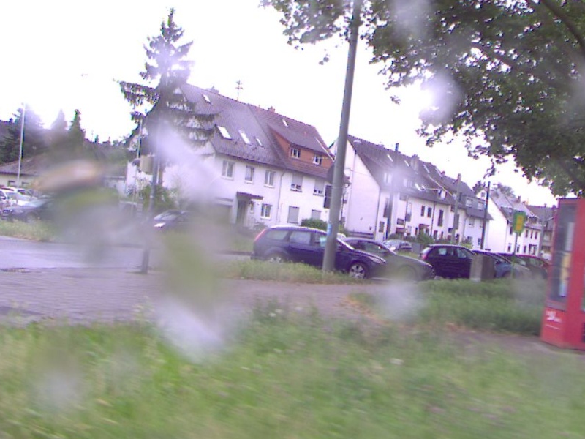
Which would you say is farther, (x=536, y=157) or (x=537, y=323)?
(x=536, y=157)

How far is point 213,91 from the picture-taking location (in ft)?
215

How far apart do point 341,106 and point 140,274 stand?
756 cm

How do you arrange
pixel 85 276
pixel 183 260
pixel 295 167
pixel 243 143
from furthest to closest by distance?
1. pixel 295 167
2. pixel 243 143
3. pixel 183 260
4. pixel 85 276

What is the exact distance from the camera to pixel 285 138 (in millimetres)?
68041

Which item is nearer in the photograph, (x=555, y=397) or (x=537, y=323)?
(x=555, y=397)

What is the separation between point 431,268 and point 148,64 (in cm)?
3436

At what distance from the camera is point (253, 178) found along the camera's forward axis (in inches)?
2482

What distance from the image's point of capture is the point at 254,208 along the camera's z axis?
63487mm

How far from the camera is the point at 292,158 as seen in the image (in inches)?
2686

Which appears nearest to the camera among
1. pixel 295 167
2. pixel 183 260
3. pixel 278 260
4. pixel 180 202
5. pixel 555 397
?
pixel 555 397

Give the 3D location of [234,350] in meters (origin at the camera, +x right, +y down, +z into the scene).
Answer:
(-0.52, 1.14, 6.57)

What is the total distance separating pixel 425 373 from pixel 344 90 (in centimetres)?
1621

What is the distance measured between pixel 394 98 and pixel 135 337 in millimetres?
10829

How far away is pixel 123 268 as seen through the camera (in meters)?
20.1

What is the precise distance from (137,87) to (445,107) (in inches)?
1300

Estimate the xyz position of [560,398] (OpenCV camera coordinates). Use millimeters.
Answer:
(2108, 1355, 5489)

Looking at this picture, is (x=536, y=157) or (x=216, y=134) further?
(x=216, y=134)

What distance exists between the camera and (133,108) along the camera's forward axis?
167 feet

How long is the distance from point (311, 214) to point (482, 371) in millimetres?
64945

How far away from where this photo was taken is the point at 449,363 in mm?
6568

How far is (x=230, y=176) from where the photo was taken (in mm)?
61017

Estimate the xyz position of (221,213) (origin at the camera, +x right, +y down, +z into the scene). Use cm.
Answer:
(-579, -47, 6036)
